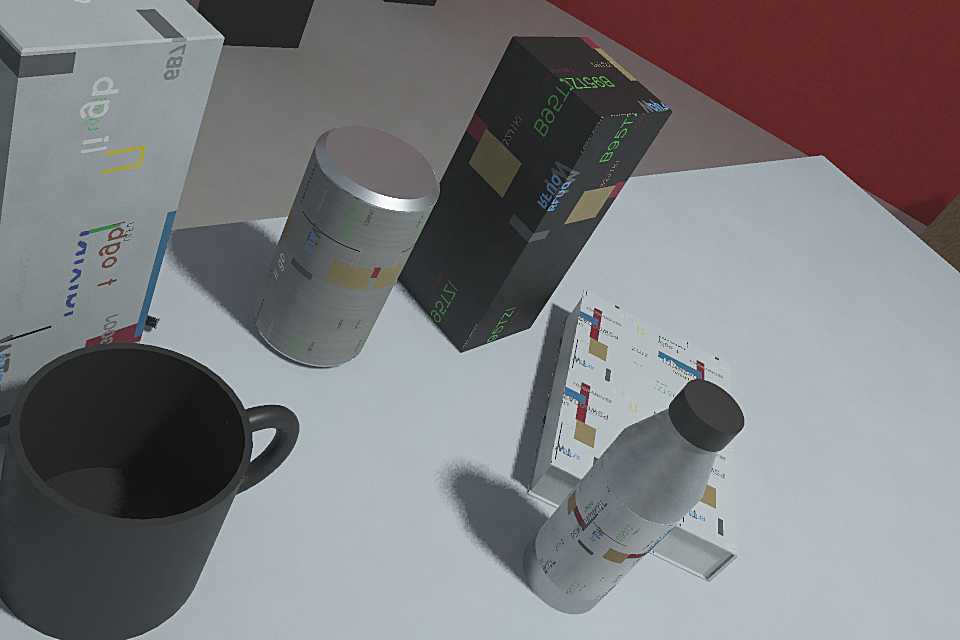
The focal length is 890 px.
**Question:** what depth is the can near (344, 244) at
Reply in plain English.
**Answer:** The estimated depth of the can near (344, 244) from the camera is 43.7 centimetres.

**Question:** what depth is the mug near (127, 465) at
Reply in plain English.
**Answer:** The estimated depth of the mug near (127, 465) from the camera is 39.6 centimetres.

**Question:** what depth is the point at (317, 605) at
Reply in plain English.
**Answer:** The estimated depth of the point at (317, 605) from the camera is 39.6 centimetres.

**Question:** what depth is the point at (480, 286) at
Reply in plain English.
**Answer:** The estimated depth of the point at (480, 286) from the camera is 53.4 centimetres.

